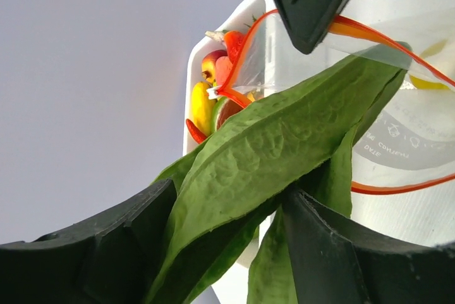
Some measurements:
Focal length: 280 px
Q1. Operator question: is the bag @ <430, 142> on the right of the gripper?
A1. Yes

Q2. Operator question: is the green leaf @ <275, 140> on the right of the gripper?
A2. Yes

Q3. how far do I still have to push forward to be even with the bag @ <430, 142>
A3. 0.138m

